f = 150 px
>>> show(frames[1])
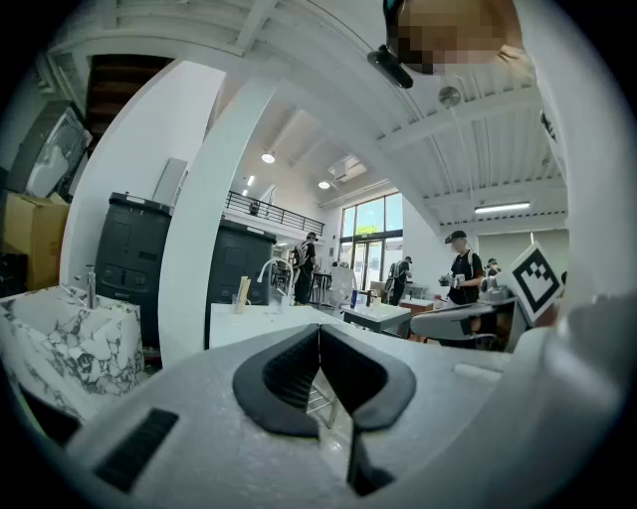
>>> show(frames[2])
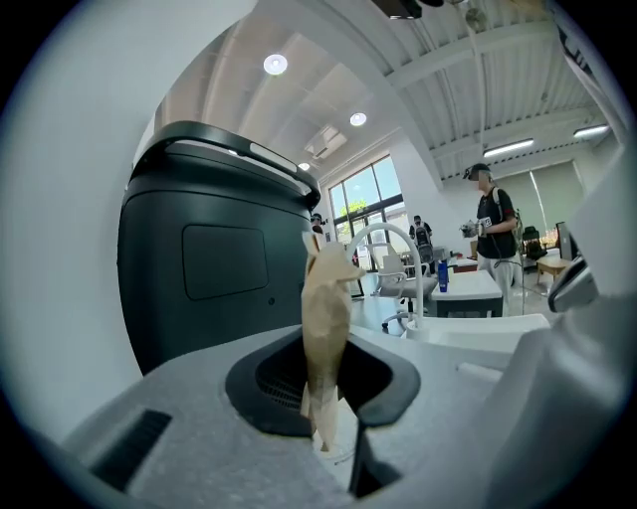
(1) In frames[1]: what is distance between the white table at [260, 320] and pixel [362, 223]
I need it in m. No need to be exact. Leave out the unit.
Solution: 6.4
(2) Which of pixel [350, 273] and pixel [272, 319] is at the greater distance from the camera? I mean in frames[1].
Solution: pixel [350, 273]
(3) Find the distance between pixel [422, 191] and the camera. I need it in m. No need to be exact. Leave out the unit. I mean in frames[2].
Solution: 3.9
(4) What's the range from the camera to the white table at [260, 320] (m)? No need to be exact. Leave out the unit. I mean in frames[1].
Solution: 0.8
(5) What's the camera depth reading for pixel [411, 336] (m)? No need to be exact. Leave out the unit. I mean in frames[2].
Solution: 0.3
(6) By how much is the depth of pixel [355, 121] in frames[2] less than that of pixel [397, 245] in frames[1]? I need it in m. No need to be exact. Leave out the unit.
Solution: 1.6
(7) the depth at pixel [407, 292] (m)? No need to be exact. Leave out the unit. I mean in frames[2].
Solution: 1.1
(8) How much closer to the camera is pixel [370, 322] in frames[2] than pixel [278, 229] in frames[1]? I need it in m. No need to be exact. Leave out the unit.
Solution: 4.5
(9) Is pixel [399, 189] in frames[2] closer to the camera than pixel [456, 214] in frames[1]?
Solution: Nope.
